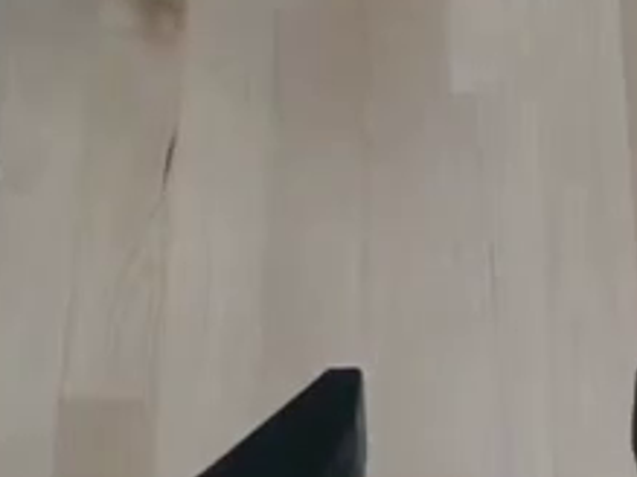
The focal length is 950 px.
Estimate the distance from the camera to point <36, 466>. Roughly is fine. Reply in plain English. 455 millimetres or so.
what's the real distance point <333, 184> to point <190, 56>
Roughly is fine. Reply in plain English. Around 106 millimetres, point to point.
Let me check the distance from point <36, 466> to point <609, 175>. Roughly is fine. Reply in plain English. approx 318 millimetres
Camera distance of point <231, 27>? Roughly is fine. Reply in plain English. Roughly 516 millimetres.
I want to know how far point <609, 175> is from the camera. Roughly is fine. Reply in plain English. It's 478 millimetres away.
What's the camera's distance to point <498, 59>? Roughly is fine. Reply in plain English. Estimated at 501 millimetres.
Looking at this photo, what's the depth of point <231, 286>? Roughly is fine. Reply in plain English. Point <231, 286> sits about 474 millimetres away.
